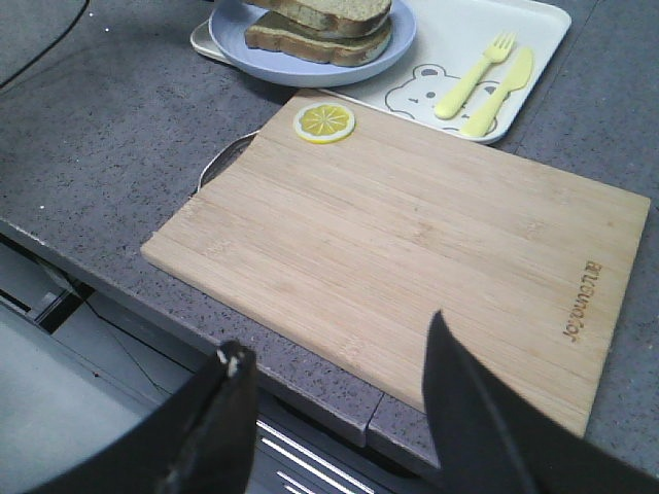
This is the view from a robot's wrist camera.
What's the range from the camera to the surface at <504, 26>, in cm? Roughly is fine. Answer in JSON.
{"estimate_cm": 59}
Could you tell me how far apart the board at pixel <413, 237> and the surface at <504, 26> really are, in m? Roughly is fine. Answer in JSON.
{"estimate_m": 0.34}
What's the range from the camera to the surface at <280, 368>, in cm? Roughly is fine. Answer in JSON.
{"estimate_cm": 35}
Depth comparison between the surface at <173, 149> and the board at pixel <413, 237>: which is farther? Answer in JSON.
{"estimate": "surface at <173, 149>"}
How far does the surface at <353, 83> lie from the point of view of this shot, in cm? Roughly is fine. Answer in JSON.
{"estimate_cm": 54}
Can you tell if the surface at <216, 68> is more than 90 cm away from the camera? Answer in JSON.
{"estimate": false}
